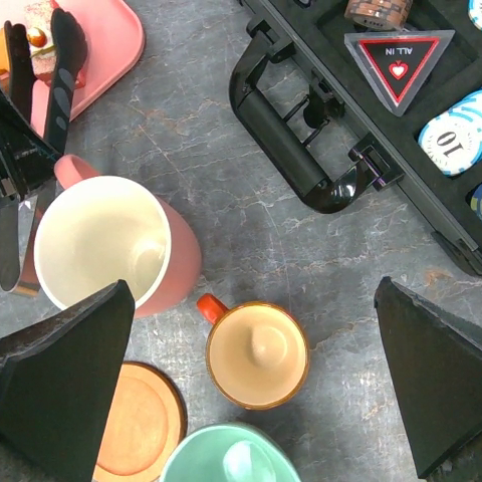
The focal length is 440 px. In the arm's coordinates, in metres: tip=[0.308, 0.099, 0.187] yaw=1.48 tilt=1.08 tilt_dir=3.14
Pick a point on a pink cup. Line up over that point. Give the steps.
Pink cup: pixel (113, 236)
Where the gripper would land: (291, 307)
Offset right in the image ≈ -0.123 m
Offset up in the image ≈ 0.049 m
Image right, in the arm's axes = (cos(yaw), sin(yaw)) = (cos(1.48), sin(1.48)) = (0.091, 0.996)
Image up, in the arm's axes = (-sin(yaw), cos(yaw)) = (-0.996, 0.091)
Move = offset right · image right + offset up · image up = -0.123 · (0.091, 0.996) + 0.049 · (-0.996, 0.091) = (-0.060, -0.118) m
Goal = tip + move = (0.308, 0.099) + (-0.060, -0.118) = (0.248, -0.019) m
Distance to move = √((-0.060)² + (-0.118)²) = 0.132 m
Already lined up (within 0.02 m)? 0.132 ≥ 0.02, so no
